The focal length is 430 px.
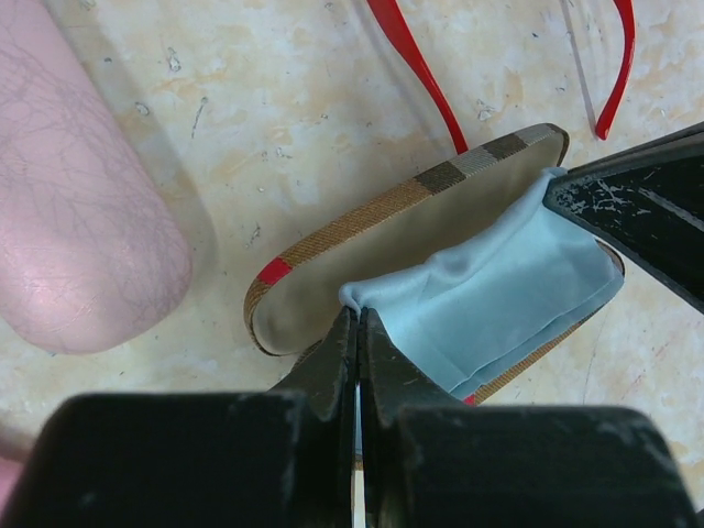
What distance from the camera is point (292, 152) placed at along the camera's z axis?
0.195m

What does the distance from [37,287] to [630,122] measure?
316mm

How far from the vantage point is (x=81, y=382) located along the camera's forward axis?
163mm

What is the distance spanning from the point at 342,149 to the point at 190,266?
0.090 m

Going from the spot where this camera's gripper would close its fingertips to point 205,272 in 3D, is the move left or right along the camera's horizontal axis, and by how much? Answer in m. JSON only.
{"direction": "left", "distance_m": 0.065}

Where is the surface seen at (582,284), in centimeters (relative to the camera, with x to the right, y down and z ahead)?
(10.3, 0.9, 19.5)

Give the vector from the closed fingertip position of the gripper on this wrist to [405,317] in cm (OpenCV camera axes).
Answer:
(1.7, 0.1, 1.4)

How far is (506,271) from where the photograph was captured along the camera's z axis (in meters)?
0.179

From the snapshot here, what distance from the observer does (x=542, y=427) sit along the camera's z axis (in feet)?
0.106

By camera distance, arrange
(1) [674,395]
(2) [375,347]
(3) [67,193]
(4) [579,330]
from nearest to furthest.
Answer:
(2) [375,347] → (3) [67,193] → (4) [579,330] → (1) [674,395]

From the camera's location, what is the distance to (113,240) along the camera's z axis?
0.140 meters

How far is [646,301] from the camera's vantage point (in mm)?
260

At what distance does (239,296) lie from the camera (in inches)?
7.24

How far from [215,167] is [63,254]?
71 millimetres

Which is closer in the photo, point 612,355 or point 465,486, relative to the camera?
point 465,486

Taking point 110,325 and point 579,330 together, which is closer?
point 110,325

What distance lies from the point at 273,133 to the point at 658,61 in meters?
0.259

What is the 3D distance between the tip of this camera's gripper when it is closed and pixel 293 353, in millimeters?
43

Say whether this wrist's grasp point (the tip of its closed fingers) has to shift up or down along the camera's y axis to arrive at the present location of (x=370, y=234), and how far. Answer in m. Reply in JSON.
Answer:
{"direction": "up", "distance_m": 0.030}

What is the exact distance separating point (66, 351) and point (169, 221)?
2.12 inches

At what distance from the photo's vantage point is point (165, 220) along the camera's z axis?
15.1cm

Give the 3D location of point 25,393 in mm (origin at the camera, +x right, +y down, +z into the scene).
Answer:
(-123, 48, 157)

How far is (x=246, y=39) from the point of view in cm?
19.2

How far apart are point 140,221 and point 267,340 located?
61 millimetres

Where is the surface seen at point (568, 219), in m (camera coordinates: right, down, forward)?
(0.084, -0.018, 0.170)

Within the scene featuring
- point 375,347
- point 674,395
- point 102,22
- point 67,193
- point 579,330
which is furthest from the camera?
point 674,395

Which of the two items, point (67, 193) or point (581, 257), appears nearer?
point (67, 193)
